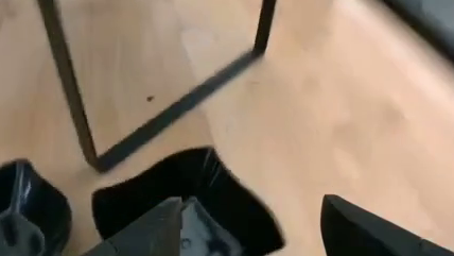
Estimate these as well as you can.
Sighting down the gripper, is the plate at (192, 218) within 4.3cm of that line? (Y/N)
N
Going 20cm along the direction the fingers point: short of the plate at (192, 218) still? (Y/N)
N
